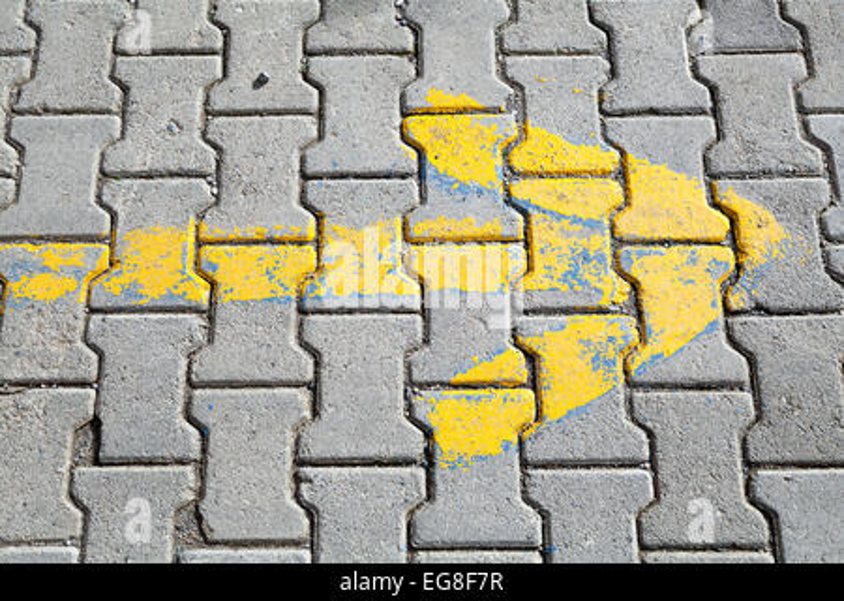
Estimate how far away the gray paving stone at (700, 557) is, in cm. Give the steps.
Edge pixels: (642, 557), (773, 557)
True size ≈ 29.6 cm
Size in the image = 773 − 642 = 131 px
Focal length ≈ 920 px
Depth = focal length × true size ÷ size in the image = 920 × 29.6 ÷ 131 = 207.9 cm
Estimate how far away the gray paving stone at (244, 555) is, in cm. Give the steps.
Edge pixels: (178, 556), (311, 556)
True size ≈ 30.1 cm
Size in the image = 311 − 178 = 133 px
Depth = focal length × true size ÷ size in the image = 920 × 30.1 ÷ 133 = 208.2 cm
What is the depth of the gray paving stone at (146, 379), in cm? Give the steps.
Edge pixels: (146, 314), (146, 461)
True size ≈ 35.7 cm
Size in the image = 461 − 314 = 147 px
Depth = focal length × true size ÷ size in the image = 920 × 35.7 ÷ 147 = 223.4 cm
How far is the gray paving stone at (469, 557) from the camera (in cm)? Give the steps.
Edge pixels: (413, 557), (541, 557)
True size ≈ 29.2 cm
Size in the image = 541 − 413 = 128 px
Depth = focal length × true size ÷ size in the image = 920 × 29.2 ÷ 128 = 209.9 cm
